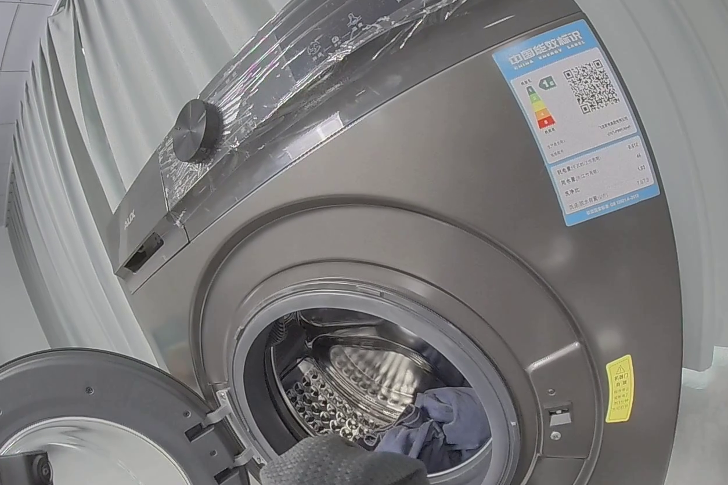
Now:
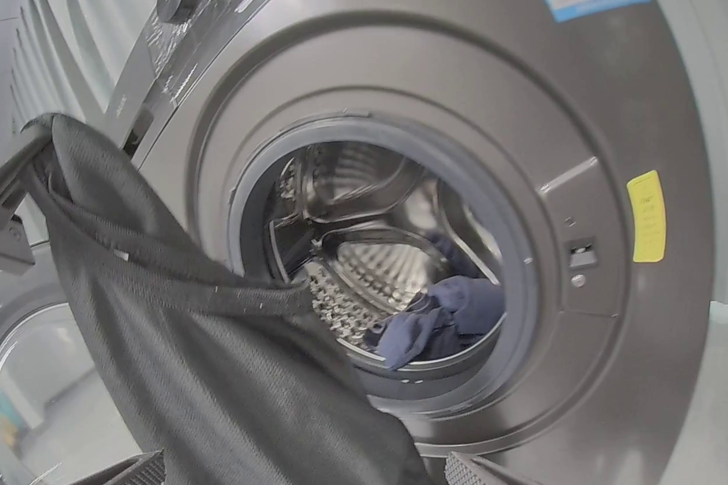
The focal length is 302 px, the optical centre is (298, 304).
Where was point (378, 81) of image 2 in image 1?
[388, 261]
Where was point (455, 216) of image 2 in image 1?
hidden
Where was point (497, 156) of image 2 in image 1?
[490, 337]
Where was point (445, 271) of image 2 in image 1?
[431, 373]
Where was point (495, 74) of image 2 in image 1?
[497, 269]
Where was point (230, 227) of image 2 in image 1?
[236, 358]
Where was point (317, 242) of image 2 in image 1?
[309, 343]
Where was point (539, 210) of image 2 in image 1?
[525, 383]
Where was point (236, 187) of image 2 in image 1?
[244, 327]
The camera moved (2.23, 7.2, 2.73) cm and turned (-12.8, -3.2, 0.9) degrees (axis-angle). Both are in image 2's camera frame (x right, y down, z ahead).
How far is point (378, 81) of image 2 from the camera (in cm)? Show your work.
In image 1: (388, 261)
Lens distortion: too large to triangulate
Depth by eye: about 17.3 cm
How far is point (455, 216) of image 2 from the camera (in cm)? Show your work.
In image 1: hidden, so can't triangulate
Depth by eye: about 43.5 cm
